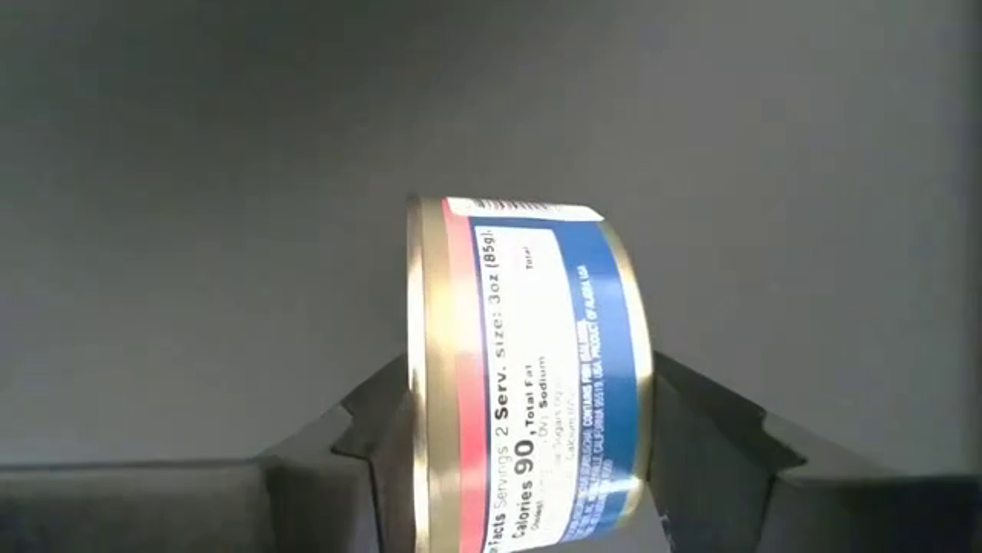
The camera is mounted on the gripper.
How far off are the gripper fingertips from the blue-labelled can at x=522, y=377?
Looks like 2.8 centimeters.
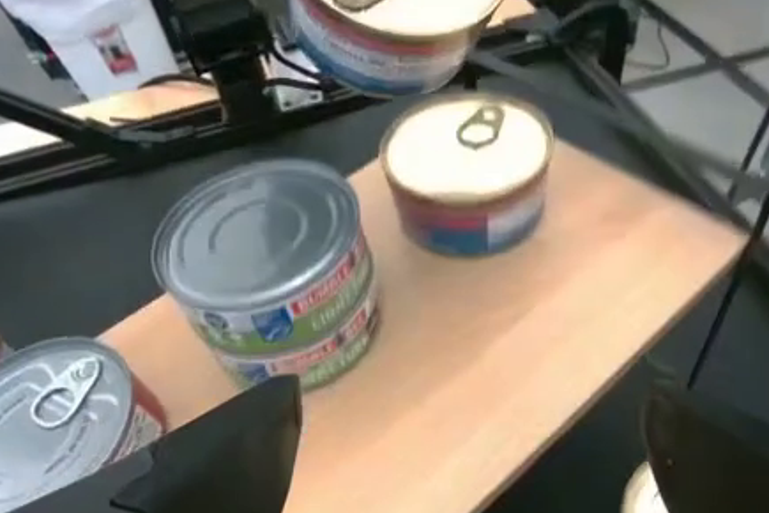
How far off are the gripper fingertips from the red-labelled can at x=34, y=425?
Looks like 20.5 centimeters.
